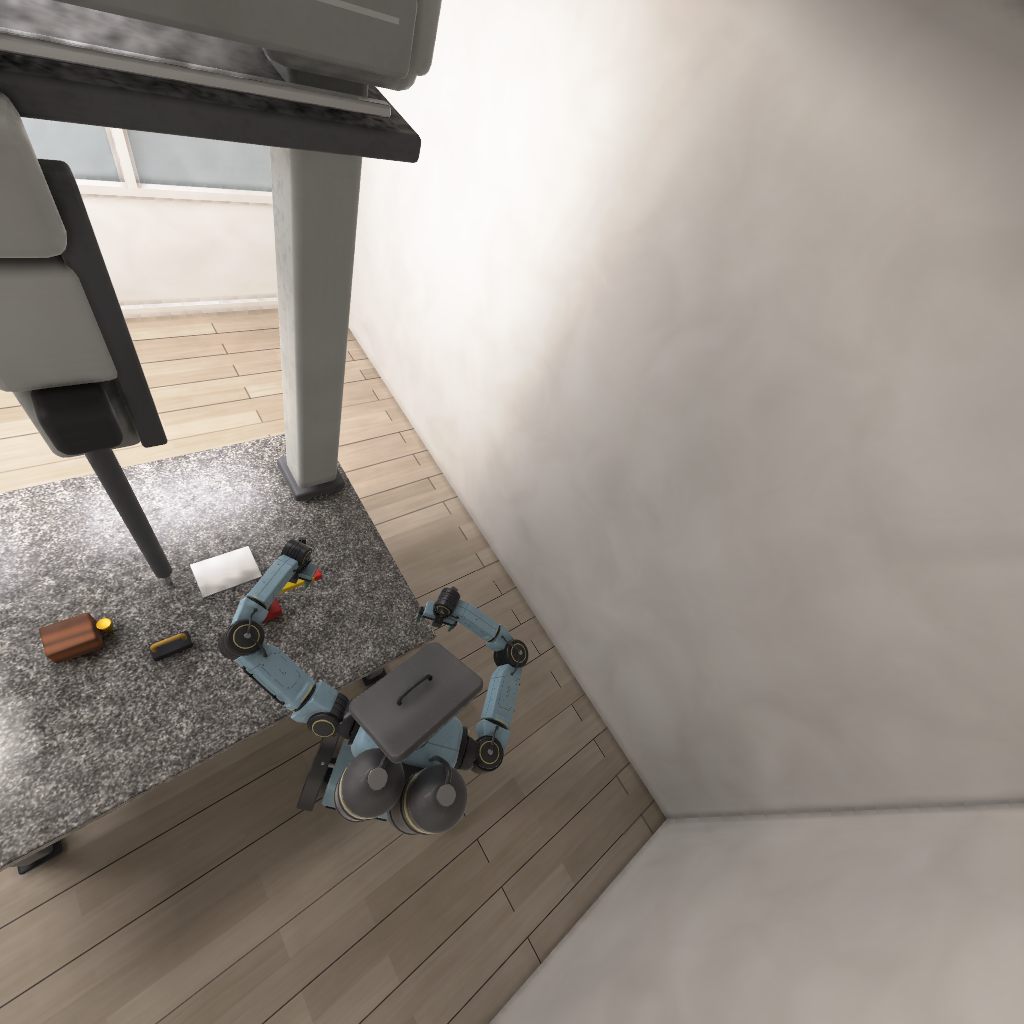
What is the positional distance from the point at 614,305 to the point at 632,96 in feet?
2.241

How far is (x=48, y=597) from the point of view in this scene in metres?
1.662

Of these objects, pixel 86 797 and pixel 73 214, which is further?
pixel 86 797

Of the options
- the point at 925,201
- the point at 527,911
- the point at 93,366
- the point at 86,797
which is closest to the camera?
the point at 93,366

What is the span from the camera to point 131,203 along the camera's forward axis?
116.49 inches

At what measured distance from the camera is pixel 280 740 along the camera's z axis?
2.374 meters

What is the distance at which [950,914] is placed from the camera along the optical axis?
1250 millimetres

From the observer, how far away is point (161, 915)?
1916 mm

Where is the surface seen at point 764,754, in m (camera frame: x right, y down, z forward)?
(1.144, 1.099, 2.112)

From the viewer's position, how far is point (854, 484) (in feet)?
4.930

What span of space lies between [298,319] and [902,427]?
1.847 metres

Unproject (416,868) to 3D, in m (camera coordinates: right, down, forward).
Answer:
(-0.468, 1.746, 2.283)

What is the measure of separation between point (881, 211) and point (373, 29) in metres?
1.316

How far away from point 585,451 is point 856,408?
1175 millimetres

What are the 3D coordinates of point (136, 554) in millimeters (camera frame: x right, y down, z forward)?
(-1477, 167, 1834)

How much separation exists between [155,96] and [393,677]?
1.249m

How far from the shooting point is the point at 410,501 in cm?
342.5

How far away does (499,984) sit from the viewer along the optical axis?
2.158m

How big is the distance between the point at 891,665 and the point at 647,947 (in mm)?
1472

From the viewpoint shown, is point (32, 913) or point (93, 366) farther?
point (32, 913)

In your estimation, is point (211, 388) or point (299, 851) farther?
point (211, 388)

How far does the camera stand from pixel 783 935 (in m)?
1.524

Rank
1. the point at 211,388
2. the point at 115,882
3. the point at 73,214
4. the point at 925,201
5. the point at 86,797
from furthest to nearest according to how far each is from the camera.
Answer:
1. the point at 211,388
2. the point at 115,882
3. the point at 86,797
4. the point at 925,201
5. the point at 73,214
